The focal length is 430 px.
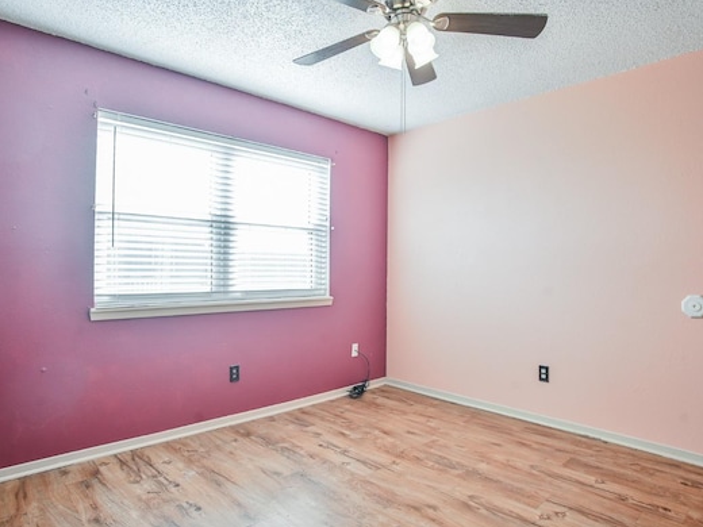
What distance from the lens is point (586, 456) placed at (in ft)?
8.30

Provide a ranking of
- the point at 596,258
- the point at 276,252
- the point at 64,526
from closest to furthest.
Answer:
1. the point at 64,526
2. the point at 596,258
3. the point at 276,252

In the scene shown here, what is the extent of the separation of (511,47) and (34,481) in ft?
11.3

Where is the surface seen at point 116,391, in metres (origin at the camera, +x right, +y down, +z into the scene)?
(-1.38, 0.75, 2.58)

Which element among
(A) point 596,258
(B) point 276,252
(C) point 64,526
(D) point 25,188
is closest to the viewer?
(C) point 64,526

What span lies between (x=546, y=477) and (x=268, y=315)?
2059 mm

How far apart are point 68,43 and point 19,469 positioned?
7.53ft

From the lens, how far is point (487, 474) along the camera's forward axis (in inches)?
90.4

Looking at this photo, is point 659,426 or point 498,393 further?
point 498,393

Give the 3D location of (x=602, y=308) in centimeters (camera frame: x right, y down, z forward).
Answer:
(164, 30, 281)

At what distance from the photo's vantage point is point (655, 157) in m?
2.59

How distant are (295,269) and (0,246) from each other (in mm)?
1826

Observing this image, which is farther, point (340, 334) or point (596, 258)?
point (340, 334)

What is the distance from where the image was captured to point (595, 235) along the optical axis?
2845 mm

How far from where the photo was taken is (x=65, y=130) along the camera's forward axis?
2.42 m

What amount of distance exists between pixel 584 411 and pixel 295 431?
1.94 meters

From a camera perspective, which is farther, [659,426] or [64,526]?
[659,426]

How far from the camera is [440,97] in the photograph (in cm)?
319

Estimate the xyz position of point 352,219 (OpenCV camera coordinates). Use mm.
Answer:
(9, -391, 3855)

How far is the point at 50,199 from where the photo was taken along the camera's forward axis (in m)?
2.38

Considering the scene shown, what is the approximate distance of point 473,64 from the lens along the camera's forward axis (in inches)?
105

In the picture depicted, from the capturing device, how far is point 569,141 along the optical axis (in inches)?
117

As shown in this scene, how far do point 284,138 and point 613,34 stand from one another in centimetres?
222
